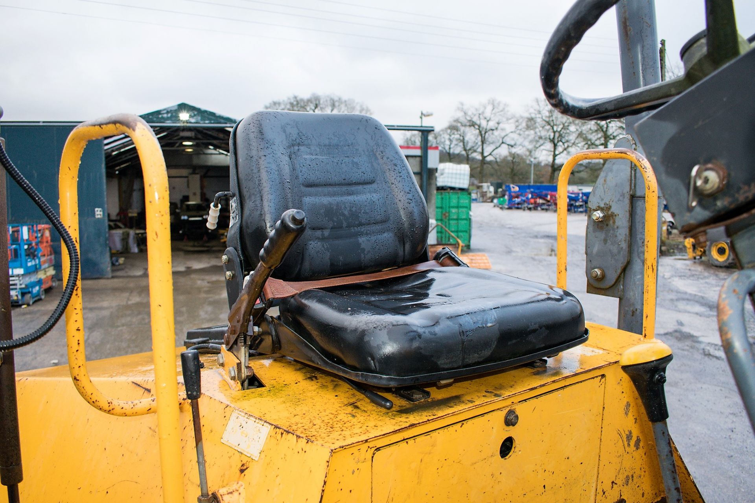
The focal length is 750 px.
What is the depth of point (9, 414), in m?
1.183
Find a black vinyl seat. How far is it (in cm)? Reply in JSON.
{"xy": [373, 241], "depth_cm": 159.7}
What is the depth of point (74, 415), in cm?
140.3
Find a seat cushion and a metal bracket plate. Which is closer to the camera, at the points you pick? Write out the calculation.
Seat cushion: pixel (436, 324), depth: about 117.1 cm
Metal bracket plate: pixel (610, 226), depth: about 194.0 cm
Compare the depths: 117.1 < 194.0
Closer to the camera: seat cushion
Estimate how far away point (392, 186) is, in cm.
166.5
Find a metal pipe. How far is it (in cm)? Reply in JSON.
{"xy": [648, 224], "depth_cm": 154.8}
